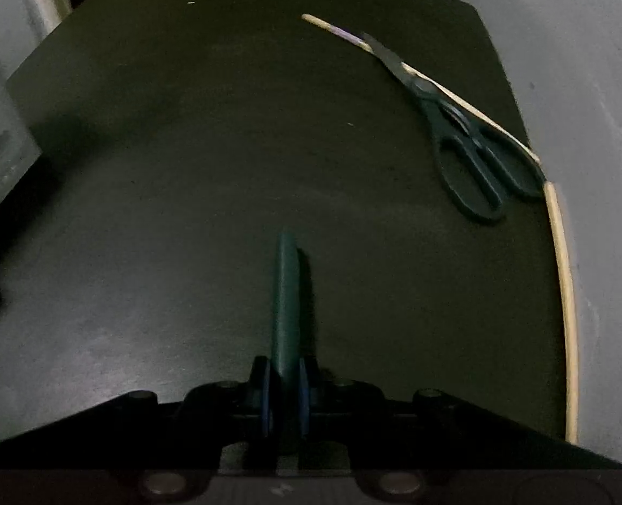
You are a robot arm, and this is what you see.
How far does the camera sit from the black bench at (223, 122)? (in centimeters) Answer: 25.7 centimeters from the camera.
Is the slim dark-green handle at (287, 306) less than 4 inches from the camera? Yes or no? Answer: no
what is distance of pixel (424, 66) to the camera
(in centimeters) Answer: Looks like 30.7 centimeters.
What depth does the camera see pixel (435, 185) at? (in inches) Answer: Looks like 9.4 inches.
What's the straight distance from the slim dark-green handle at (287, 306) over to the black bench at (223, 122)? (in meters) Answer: Just about 0.151 meters.
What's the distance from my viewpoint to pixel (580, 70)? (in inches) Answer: Roughly 7.8 inches from the viewpoint.
